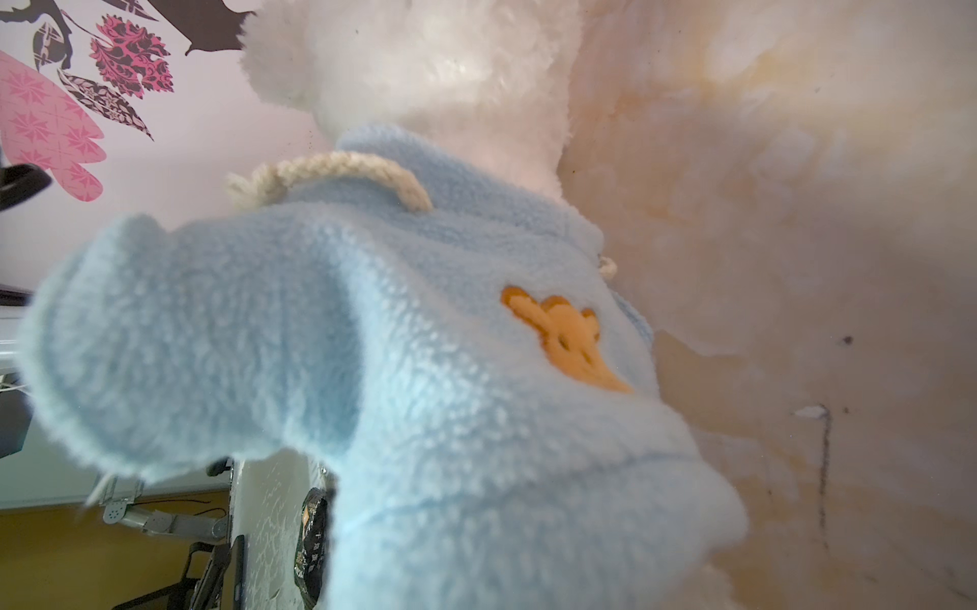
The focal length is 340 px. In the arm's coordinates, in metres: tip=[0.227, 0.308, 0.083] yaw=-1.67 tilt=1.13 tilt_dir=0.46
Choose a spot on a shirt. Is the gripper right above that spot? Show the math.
Shirt: at (423, 343)
Where the gripper would land: (605, 471)
Offset right in the image ~ 0.039 m (as if seen from straight overhead; perspective puts the point's pixel left of the landing spot)
Offset up in the image ~ 0.021 m
Image right, in the arm's axes = (cos(yaw), sin(yaw)) = (cos(-1.67), sin(-1.67)) = (-0.099, -0.995)
Image up, in the arm's axes = (-sin(yaw), cos(yaw)) = (0.995, -0.099)
Move = offset right * image right + offset up * image up = 0.039 * (-0.099, -0.995) + 0.021 * (0.995, -0.099) = (0.017, -0.041) m
New position = tip + move = (0.227, 0.308) + (0.017, -0.041) = (0.244, 0.267) m
Distance to move = sqrt(0.017**2 + (-0.041)**2) = 0.044 m
Lined up (within 0.02 m)? 0.044 >= 0.02, so no
